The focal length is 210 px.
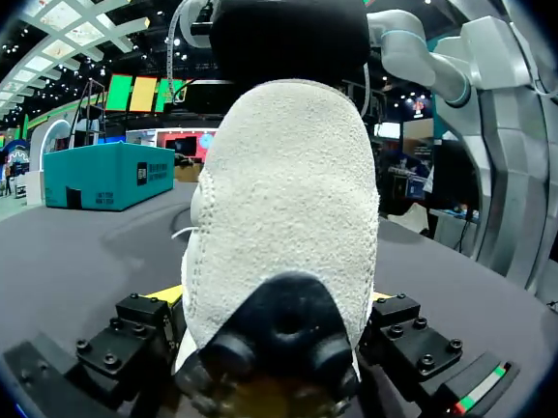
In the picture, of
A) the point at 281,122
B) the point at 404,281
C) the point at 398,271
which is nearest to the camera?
the point at 281,122

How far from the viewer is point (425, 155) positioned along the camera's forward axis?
3529mm

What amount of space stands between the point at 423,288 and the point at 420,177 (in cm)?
470.1

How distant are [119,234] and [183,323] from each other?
0.236m

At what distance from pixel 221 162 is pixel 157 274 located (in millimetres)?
152

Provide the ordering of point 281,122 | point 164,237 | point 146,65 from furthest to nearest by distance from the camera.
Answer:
point 146,65 > point 164,237 > point 281,122

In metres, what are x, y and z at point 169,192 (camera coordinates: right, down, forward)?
(-0.348, -0.054, 0.587)

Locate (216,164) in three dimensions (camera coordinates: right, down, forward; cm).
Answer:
(-1.9, -1.4, 6.1)

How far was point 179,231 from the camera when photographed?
259 mm

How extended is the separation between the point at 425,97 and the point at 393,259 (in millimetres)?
4875

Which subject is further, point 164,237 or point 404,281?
point 164,237

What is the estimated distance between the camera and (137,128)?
4.286 metres

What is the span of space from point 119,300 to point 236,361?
0.129 meters

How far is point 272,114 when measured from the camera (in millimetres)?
61

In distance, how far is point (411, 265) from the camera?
21.3cm

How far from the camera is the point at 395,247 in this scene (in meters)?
0.278

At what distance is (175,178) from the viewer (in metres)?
2.902

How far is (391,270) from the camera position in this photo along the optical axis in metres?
0.202

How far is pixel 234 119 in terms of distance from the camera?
0.203 feet

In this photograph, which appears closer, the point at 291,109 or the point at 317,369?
the point at 317,369

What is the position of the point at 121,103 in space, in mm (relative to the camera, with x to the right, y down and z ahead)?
(-4251, -2900, 3757)

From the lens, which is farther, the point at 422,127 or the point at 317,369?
the point at 422,127

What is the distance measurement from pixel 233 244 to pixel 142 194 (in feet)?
1.615
